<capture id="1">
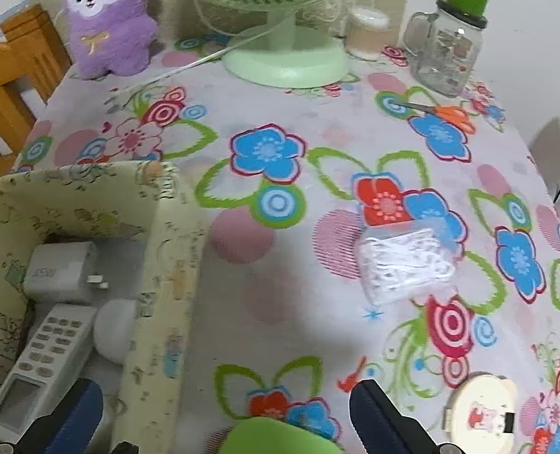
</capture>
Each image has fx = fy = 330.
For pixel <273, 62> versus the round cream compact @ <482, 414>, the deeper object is pixel <273, 62>.
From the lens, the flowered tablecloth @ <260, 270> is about 258 mm away.
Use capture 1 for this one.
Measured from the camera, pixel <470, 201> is 316 mm away.
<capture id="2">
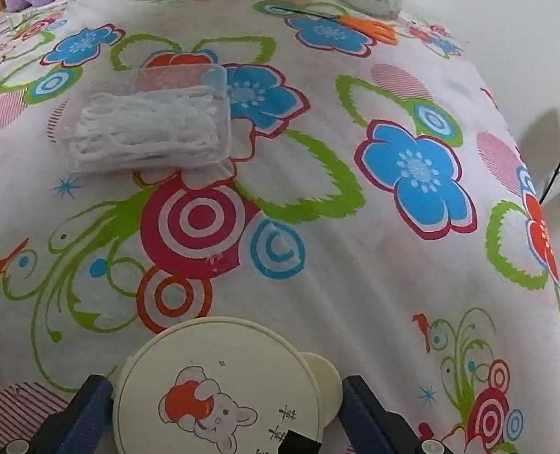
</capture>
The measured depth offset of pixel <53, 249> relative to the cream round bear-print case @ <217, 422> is 32 mm.
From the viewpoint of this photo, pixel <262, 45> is 236 mm away.
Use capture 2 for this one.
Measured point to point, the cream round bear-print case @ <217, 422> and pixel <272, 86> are 193 mm apart.
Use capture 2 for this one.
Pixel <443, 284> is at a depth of 145 mm.
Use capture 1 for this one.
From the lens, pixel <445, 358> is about 229 mm away.
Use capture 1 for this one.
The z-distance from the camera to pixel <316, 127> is 351 mm.
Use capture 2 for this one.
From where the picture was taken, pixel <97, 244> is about 130 mm away.
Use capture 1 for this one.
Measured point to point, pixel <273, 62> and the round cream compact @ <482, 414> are 434 mm apart.
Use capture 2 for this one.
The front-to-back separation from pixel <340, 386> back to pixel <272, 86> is 96 mm.
